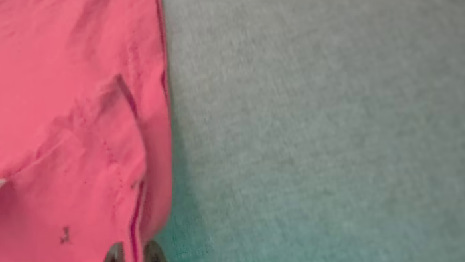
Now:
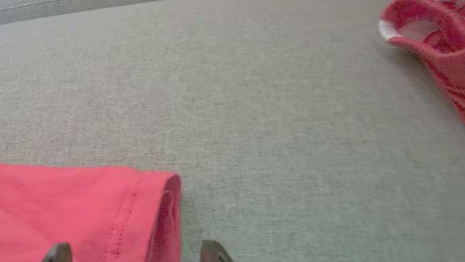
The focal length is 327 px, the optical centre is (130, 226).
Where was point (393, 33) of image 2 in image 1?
out of view
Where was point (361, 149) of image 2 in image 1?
out of view
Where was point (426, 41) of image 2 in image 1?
out of view
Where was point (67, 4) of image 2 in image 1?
out of view
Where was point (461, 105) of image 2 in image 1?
out of view
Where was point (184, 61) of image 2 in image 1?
out of view
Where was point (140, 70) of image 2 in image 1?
out of view
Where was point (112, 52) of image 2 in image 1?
out of view
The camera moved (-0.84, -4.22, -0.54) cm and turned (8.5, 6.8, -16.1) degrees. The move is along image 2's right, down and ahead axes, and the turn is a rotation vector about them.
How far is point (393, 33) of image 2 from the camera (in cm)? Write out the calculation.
In image 1: out of view, so can't triangulate
Depth ~ 21.2 cm
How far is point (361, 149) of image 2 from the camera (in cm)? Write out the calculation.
In image 1: out of view, so can't triangulate
Depth ~ 17.6 cm
